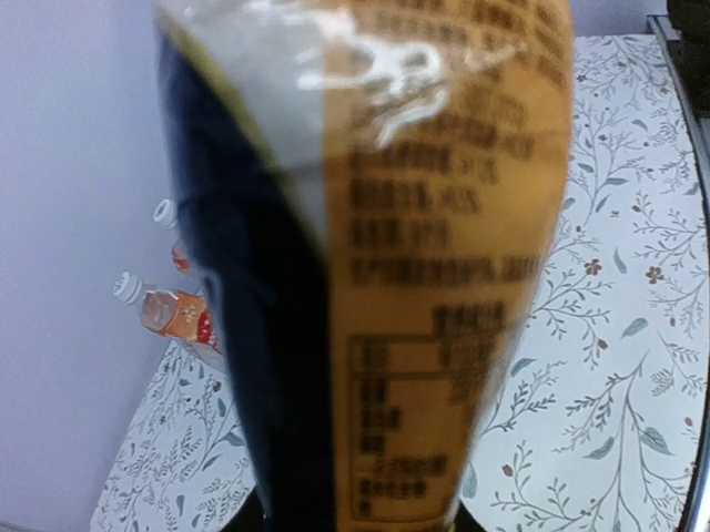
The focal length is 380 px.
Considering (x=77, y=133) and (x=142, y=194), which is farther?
(x=142, y=194)

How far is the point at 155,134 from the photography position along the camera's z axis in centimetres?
56.0

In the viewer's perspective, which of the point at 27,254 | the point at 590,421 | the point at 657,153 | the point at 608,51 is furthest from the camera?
the point at 608,51

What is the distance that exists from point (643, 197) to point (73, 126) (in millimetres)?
757

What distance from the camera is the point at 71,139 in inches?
17.59

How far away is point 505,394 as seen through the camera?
0.964 feet

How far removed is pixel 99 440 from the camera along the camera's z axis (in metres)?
0.50

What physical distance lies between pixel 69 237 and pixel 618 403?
0.70 metres

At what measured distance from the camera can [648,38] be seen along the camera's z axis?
0.42 m

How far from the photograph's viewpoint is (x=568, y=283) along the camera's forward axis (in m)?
0.32

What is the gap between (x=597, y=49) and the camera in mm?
462

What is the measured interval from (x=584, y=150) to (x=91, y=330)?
0.74 meters

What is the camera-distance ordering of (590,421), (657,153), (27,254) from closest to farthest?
(590,421), (657,153), (27,254)

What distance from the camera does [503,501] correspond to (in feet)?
0.80

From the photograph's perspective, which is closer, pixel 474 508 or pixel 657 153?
pixel 474 508

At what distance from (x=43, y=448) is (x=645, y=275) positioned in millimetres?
828

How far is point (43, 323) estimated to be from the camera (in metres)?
0.43

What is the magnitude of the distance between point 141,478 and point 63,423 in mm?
160

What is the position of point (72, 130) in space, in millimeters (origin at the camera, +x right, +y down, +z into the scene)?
(-426, -201, 446)

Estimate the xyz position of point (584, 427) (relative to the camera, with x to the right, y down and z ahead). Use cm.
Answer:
(18.5, 13.2, 24.2)

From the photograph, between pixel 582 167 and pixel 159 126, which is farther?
pixel 159 126

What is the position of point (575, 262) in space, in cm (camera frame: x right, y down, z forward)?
(21.6, 0.1, 32.2)

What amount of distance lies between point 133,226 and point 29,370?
0.956 feet
